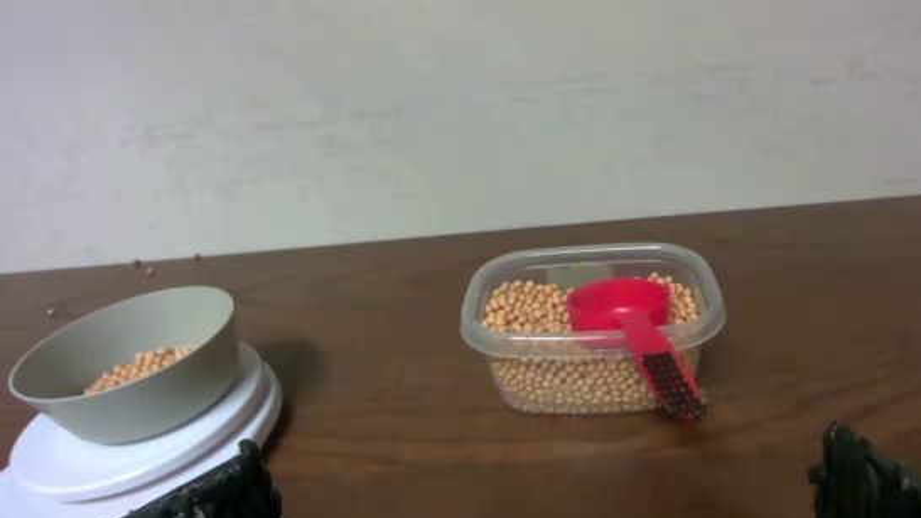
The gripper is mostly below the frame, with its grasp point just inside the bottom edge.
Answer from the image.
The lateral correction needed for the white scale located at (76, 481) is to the left.
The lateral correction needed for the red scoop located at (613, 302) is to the right.
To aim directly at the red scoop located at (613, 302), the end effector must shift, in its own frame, down.
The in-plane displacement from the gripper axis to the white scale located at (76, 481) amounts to 0.253 meters left and 0.144 meters down.
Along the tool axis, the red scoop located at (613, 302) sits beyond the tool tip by 0.251 meters.
